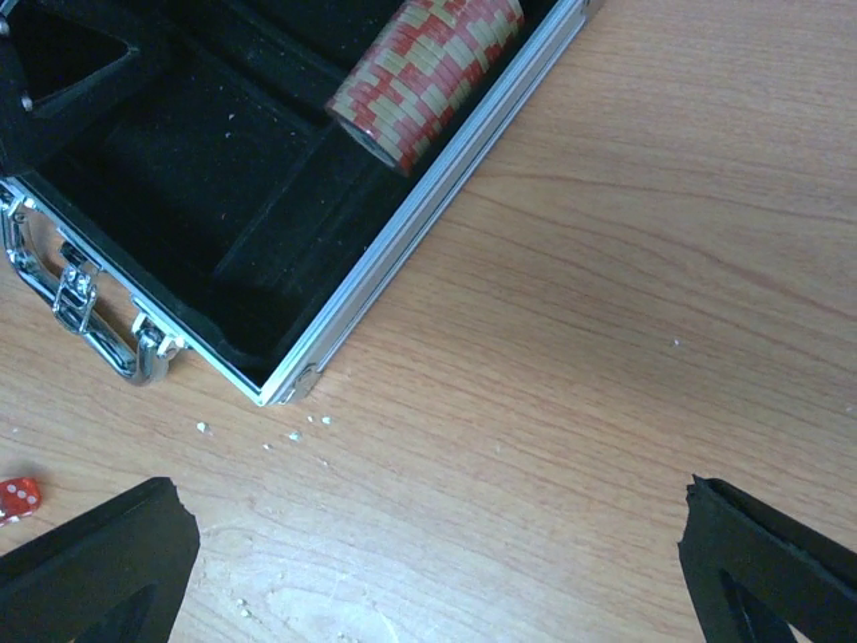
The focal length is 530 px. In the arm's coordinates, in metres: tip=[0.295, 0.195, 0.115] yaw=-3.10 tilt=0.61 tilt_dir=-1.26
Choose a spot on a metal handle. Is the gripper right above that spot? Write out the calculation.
Metal handle: pixel (70, 295)
Going straight down, the gripper lands at: (487, 447)
Gap right in the picture ≈ -0.177 m
Gap up in the picture ≈ 0.058 m
Picture right, in the arm's axes = (cos(yaw), sin(yaw)) = (cos(-3.10), sin(-3.10)) = (-0.999, -0.042)
Picture up, in the arm's axes = (-sin(yaw), cos(yaw)) = (0.042, -0.999)
Move = gap right * picture right + gap up * picture up = -0.177 * (-0.999, -0.042) + 0.058 * (0.042, -0.999) = (0.179, -0.051) m
Goal = tip + move = (0.295, 0.195) + (0.179, -0.051) = (0.474, 0.144) m
Length of the move = sqrt(0.179^2 + (-0.051)^2) = 0.186 m
Lined up (within 0.02 m)? 0.186 >= 0.02, so no
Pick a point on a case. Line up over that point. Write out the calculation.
Case: pixel (180, 150)
Going straight down, the gripper lands at: (487, 447)
Gap right in the picture ≈ -0.133 m
Gap up in the picture ≈ 0.124 m
Picture right, in the arm's axes = (cos(yaw), sin(yaw)) = (cos(-3.10), sin(-3.10)) = (-0.999, -0.042)
Picture up, in the arm's axes = (-sin(yaw), cos(yaw)) = (0.042, -0.999)
Move = gap right * picture right + gap up * picture up = -0.133 * (-0.999, -0.042) + 0.124 * (0.042, -0.999) = (0.138, -0.118) m
Goal = tip + move = (0.295, 0.195) + (0.138, -0.118) = (0.433, 0.077) m
Length of the move = sqrt(0.138^2 + (-0.118)^2) = 0.182 m
Lined up already (within 0.02 m)? 0.182 >= 0.02, so no
